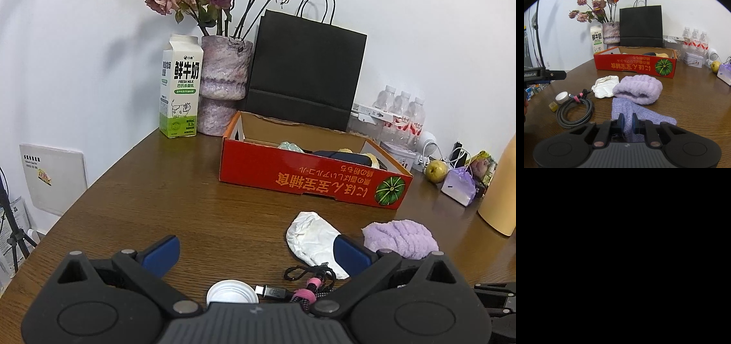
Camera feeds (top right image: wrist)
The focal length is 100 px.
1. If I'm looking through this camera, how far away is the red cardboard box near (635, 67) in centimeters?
32.9
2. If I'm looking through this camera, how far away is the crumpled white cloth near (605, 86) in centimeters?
25.3
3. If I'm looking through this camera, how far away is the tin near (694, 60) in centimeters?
40.0
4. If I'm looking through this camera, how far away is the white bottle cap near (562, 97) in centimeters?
21.6
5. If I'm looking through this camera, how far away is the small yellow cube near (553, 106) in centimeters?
19.2
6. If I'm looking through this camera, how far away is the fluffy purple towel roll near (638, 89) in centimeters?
17.6
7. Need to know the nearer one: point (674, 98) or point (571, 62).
point (674, 98)
